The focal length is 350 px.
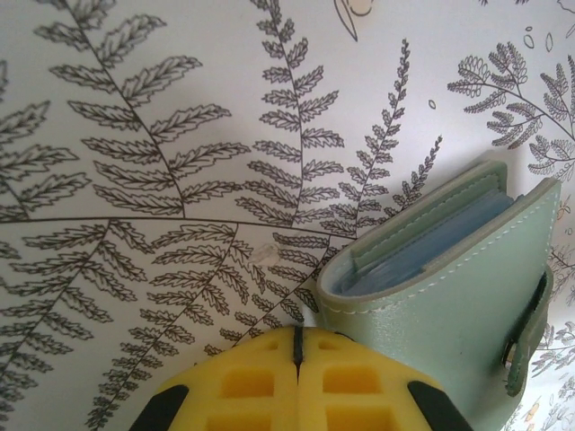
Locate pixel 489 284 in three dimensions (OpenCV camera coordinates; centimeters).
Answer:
(5.5, 1.9, 9.6)

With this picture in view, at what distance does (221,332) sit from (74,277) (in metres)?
0.034

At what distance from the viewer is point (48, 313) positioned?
0.204 feet

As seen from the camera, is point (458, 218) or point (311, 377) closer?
point (311, 377)

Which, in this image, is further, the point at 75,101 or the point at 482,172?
the point at 482,172

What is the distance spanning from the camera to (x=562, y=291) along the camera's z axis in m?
0.174

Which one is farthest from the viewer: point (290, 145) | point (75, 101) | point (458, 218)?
point (458, 218)

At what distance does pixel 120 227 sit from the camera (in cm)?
6.3

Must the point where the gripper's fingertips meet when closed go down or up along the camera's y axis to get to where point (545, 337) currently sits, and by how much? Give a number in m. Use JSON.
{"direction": "down", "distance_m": 0.030}

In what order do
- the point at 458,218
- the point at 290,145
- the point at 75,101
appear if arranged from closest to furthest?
the point at 75,101 → the point at 290,145 → the point at 458,218

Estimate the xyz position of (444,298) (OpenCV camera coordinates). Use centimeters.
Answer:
(3.8, 2.0, 8.6)

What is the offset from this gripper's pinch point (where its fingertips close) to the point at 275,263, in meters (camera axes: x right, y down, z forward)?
(-0.005, -0.023, -0.011)

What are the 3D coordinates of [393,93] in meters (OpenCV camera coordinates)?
(0.025, -0.029, 0.083)

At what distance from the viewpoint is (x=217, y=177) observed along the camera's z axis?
0.069 metres

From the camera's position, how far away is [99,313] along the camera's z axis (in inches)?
2.62

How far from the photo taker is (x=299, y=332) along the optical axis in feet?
0.279

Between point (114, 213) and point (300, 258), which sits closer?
point (114, 213)

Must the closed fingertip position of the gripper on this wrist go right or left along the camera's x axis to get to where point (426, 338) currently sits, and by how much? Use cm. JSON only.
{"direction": "right", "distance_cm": 3.2}

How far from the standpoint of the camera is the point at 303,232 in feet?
0.274

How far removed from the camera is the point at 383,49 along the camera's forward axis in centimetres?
7.7

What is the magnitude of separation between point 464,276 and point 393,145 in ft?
0.123

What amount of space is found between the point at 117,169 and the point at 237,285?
3.6cm

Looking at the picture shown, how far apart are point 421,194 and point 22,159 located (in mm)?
91

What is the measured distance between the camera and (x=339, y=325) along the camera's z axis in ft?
0.269

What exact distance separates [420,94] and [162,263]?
0.072 metres

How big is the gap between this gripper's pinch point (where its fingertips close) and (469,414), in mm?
72

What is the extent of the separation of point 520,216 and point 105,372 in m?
0.108
